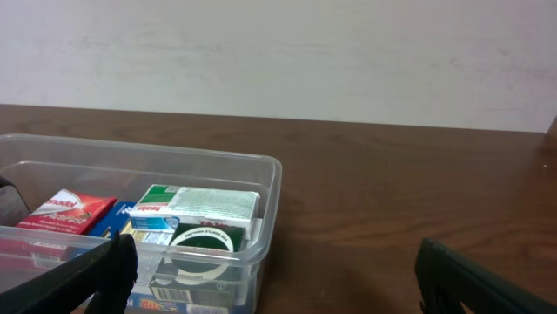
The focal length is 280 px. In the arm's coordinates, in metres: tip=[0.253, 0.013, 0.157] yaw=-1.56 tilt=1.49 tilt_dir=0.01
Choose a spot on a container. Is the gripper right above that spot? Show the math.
Container: pixel (101, 168)
Going straight down, the gripper lands: below the picture
Error right in the picture ≈ -0.198 m
Error up in the picture ≈ 0.200 m
Picture right, in the arm's axes = (cos(yaw), sin(yaw)) = (cos(-1.56), sin(-1.56)) = (0.011, -1.000)
Picture up, in the arm's axes = (-sin(yaw), cos(yaw)) = (1.000, 0.011)
Move = error right × picture right + error up × picture up = -0.198 × (0.011, -1.000) + 0.200 × (1.000, 0.011) = (0.198, 0.200) m
New position = tip + move = (0.253, 0.013) + (0.198, 0.200) = (0.451, 0.213) m
Distance to move = √(0.198² + 0.200²) = 0.281 m
Lined up (within 0.02 m)? 0.281 ≥ 0.02, so no
